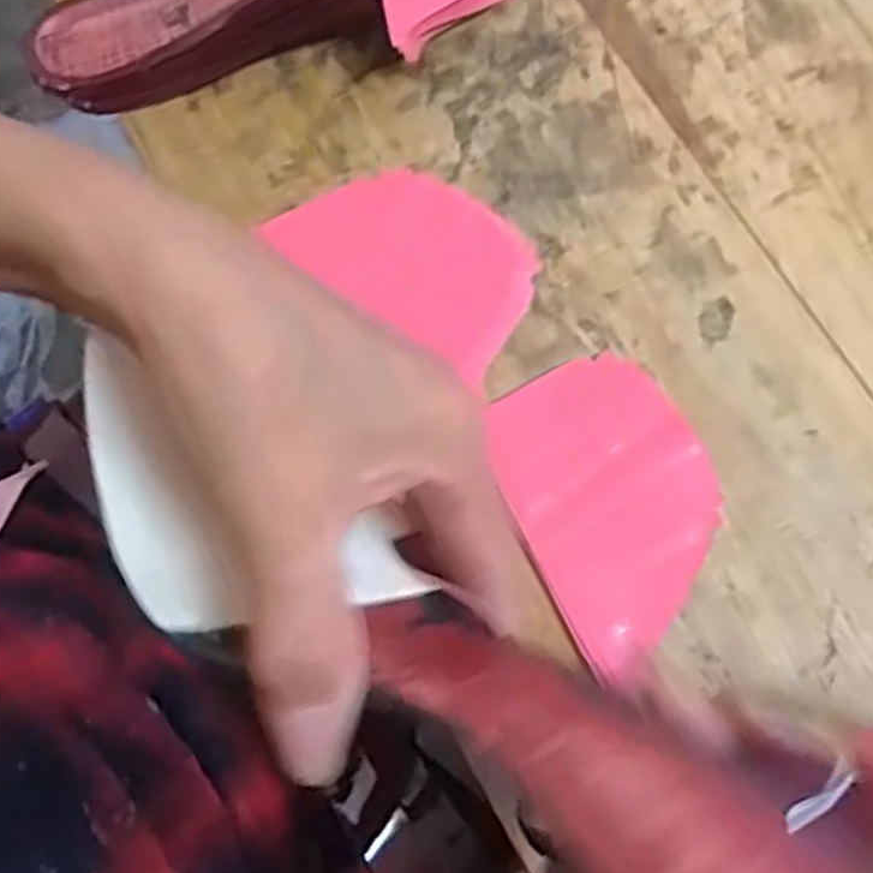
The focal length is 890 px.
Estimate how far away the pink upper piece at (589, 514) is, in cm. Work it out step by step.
Edges: (523, 384), (660, 642)
Physical size ≈ 12.7 cm
Apparent size = √((660 - 523)² + (642 - 384)²) = 292 px
Distance = focal length · physical size / apparent size = 890 · 12.7 / 292 = 38.7 cm
